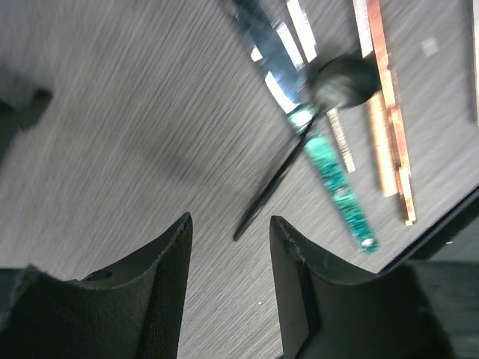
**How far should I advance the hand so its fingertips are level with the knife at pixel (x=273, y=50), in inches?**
About 2.2in

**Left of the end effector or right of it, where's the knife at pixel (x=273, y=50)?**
Right

